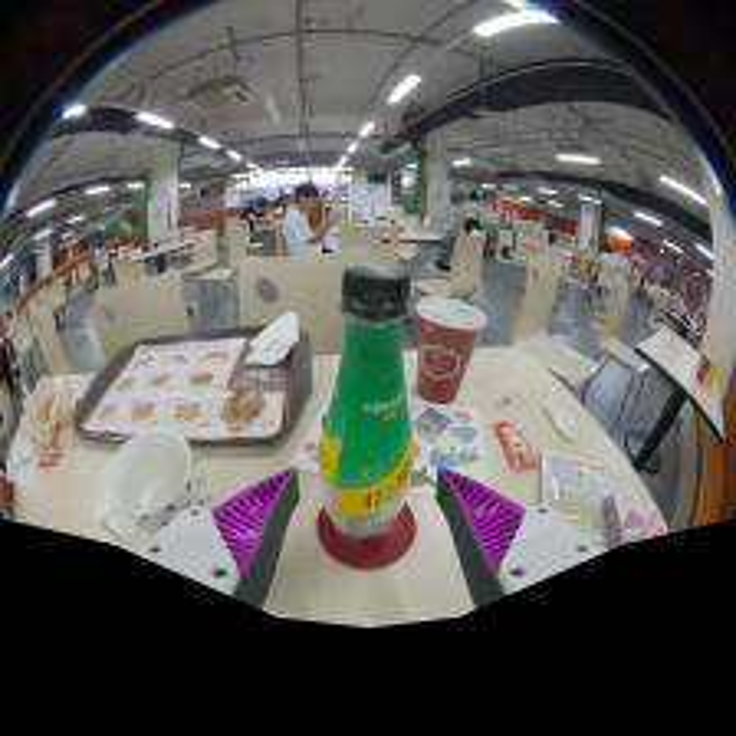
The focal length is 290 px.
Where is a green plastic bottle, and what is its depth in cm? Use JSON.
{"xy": [366, 389], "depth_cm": 12.0}
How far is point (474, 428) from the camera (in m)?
0.344
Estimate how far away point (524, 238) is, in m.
3.622
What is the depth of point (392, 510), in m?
0.159
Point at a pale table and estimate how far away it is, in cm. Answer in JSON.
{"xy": [395, 593], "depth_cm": 17.4}
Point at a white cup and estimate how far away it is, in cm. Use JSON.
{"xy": [149, 481], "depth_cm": 19.5}
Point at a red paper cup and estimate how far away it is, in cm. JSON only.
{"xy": [448, 346], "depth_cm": 33.0}
